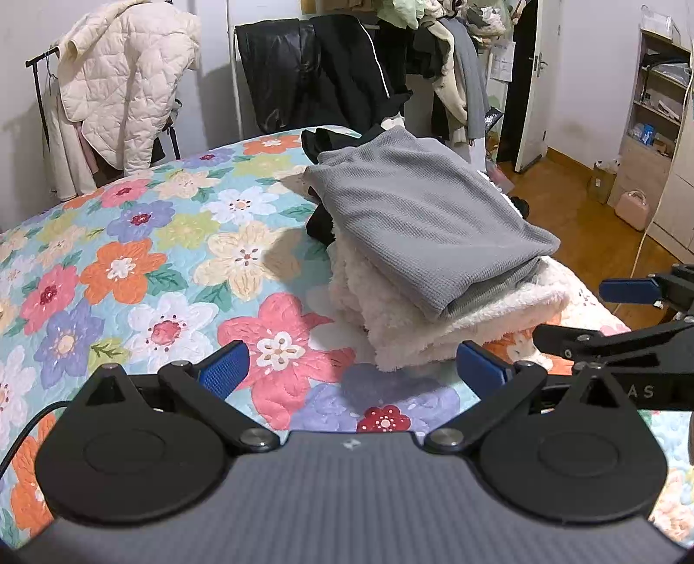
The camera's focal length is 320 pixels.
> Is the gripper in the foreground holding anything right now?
No, it is holding nothing
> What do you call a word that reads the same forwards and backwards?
A word that reads the same both ways is called a palindrome.
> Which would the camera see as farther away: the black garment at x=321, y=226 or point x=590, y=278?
Point x=590, y=278
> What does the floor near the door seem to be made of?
The floor looks like it is made of brown wood or a wood-effect laminate.
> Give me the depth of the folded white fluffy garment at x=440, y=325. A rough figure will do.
28 centimeters
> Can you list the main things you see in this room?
A flowered bed cover, folded clothes, hanging coats, a door and shelves
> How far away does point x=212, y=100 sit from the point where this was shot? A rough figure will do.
118 centimeters
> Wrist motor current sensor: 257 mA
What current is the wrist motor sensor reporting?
257 mA
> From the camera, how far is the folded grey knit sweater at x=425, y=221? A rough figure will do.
33 centimeters
